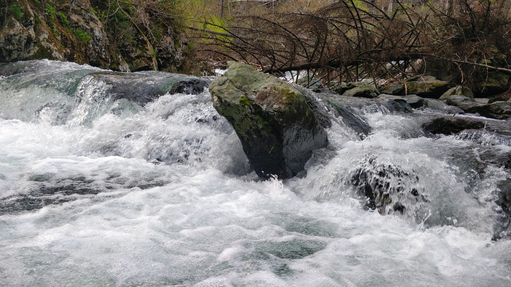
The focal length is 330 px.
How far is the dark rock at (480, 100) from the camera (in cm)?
694.1
